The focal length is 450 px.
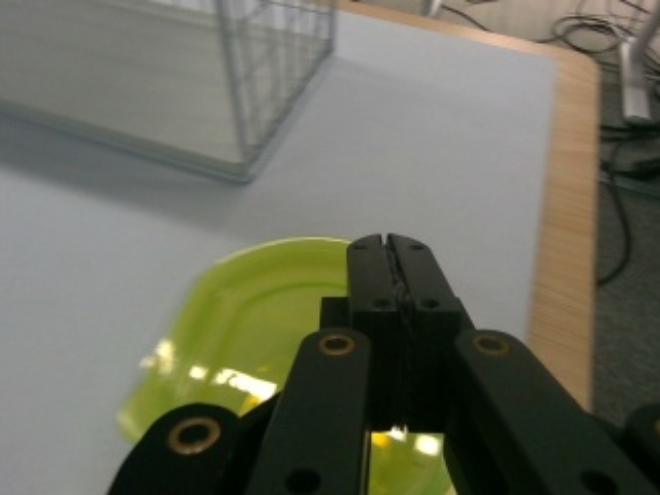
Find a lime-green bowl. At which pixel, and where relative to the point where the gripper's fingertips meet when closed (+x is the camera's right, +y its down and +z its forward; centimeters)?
(250,310), offset (-4.3, 1.7, 5.8)

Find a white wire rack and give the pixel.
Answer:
(260, 93)

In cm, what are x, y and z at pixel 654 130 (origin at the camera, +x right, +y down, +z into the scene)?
(96.8, -34.8, 129.2)

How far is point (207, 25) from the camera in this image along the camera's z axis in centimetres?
35.7

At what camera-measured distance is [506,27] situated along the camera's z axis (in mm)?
1577

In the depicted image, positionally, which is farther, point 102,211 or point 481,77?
point 481,77

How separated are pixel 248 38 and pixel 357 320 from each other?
32.6 centimetres

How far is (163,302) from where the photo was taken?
0.749ft

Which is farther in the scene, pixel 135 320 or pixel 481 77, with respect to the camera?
pixel 481 77

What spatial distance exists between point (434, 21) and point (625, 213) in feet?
3.282

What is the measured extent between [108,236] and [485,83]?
11.37 inches

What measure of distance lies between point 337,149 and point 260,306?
154mm

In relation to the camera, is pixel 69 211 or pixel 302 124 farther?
pixel 302 124

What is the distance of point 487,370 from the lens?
0.065m

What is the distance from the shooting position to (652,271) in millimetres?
1025

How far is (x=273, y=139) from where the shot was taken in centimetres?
29.5

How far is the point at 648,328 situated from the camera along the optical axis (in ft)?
3.071

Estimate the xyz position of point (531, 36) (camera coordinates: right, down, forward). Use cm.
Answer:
(71.3, -75.0, 155.4)

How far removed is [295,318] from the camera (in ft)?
0.576
